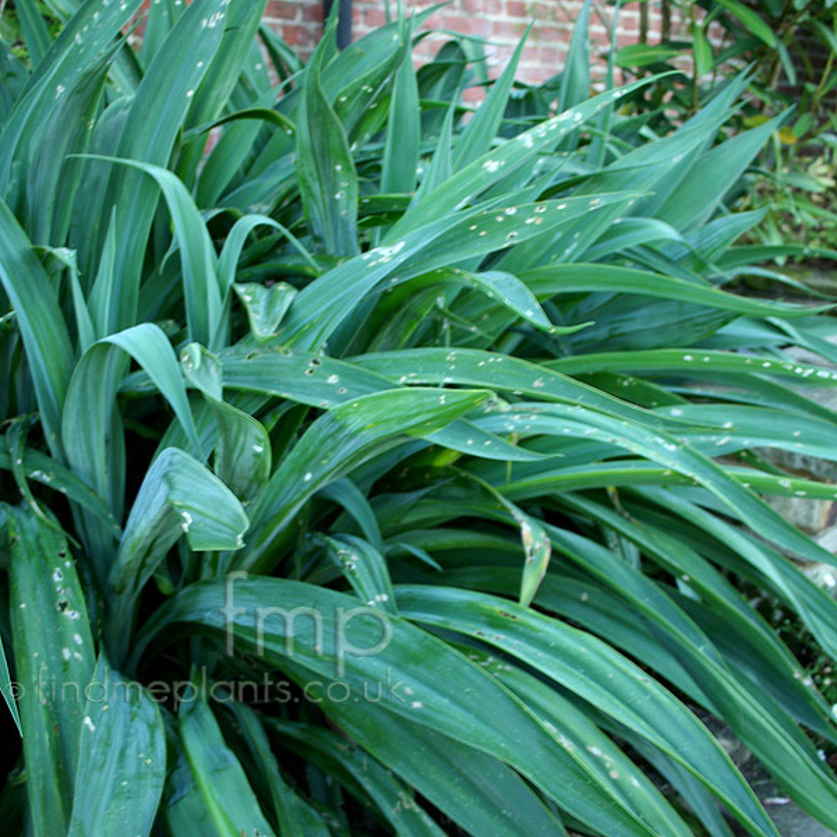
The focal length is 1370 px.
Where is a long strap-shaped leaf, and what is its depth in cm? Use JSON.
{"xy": [105, 417], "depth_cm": 187.8}
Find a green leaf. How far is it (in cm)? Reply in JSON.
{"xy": [346, 452], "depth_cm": 172.7}
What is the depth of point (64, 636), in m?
1.70
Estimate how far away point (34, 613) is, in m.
1.70
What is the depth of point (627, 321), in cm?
258.3
